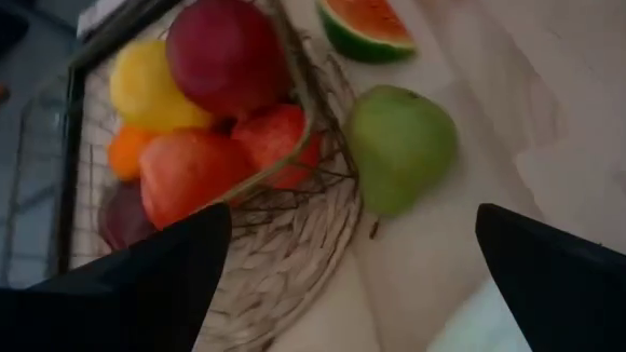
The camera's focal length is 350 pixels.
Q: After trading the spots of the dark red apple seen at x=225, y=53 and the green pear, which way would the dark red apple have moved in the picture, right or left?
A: Right.
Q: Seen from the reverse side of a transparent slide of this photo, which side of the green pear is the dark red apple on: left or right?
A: Right.
